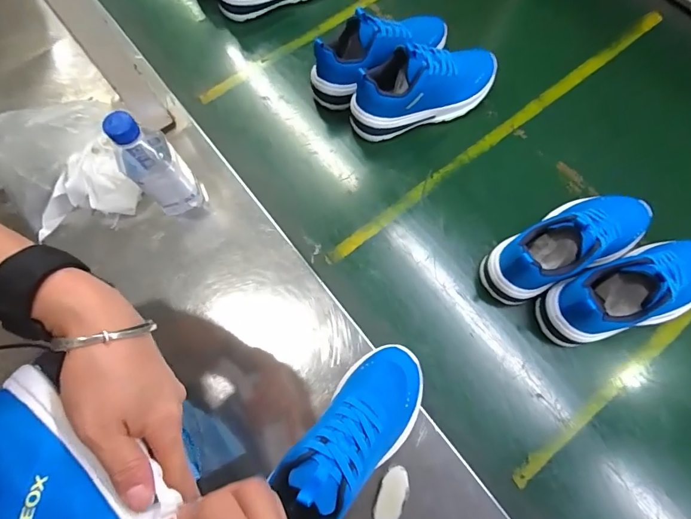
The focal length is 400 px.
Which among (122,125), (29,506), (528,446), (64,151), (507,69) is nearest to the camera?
(29,506)

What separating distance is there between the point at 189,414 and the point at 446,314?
35.5 centimetres

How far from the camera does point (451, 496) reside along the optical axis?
17.44 inches

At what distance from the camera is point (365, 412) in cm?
40.6

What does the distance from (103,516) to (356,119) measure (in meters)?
0.531

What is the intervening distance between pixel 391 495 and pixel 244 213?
1.281 ft

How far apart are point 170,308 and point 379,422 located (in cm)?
30.3

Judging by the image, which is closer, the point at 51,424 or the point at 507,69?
the point at 51,424

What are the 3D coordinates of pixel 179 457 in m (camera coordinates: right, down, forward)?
(-0.105, 0.125, 0.254)

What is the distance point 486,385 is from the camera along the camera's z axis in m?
0.493

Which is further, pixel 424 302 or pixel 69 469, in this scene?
pixel 424 302

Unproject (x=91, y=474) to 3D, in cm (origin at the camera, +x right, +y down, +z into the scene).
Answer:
(-14.7, 12.4, 23.3)

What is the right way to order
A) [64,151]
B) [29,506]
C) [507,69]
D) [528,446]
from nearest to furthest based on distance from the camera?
[29,506] → [528,446] → [64,151] → [507,69]

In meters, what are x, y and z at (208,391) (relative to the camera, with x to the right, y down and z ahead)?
(-0.166, 0.161, 0.489)

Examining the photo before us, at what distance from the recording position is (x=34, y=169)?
21.96 inches

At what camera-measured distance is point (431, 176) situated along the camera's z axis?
0.593 m

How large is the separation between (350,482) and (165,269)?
0.362 m

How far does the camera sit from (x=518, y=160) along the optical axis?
604 millimetres

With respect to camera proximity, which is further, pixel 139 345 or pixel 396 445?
pixel 396 445

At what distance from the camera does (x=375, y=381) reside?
426 millimetres

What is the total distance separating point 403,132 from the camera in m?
0.614

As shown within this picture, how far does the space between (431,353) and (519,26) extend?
2.652 feet

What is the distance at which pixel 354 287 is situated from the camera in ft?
1.786
